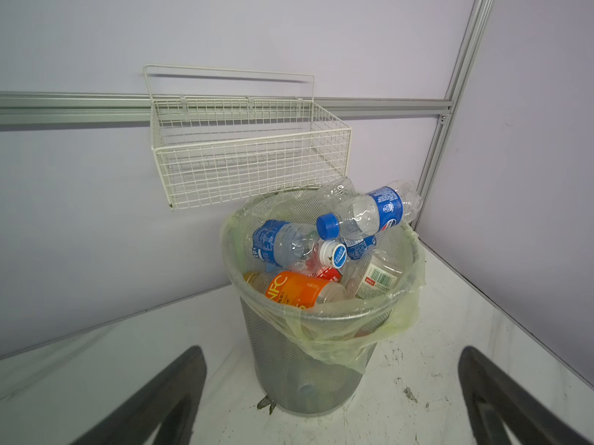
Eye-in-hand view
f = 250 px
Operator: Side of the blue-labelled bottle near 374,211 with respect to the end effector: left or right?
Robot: right
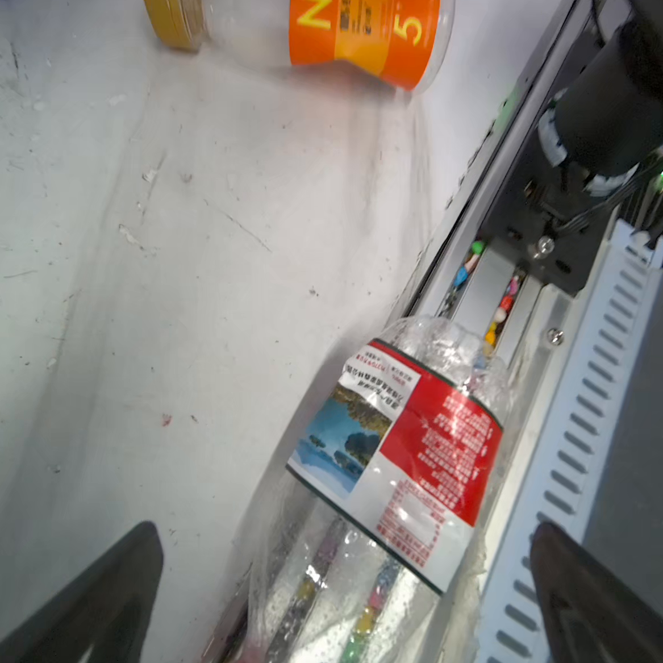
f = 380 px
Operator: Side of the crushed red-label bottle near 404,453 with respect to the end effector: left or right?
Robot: right
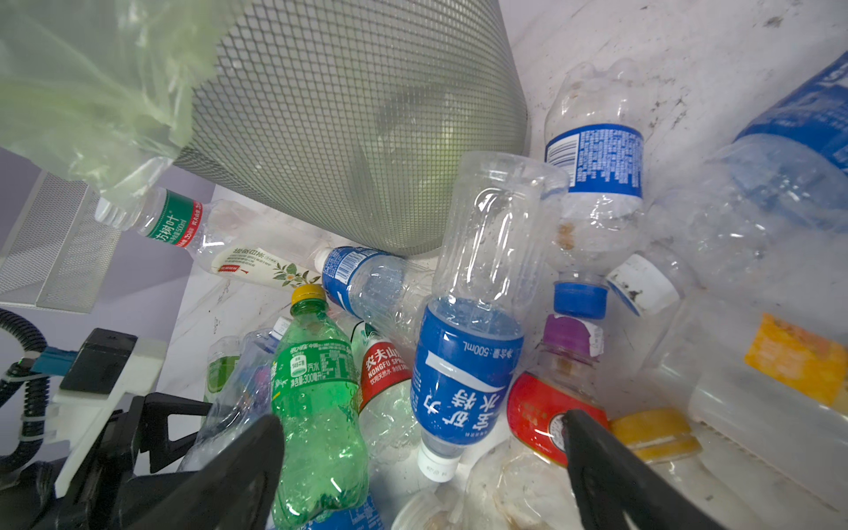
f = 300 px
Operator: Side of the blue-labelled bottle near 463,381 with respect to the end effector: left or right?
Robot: right
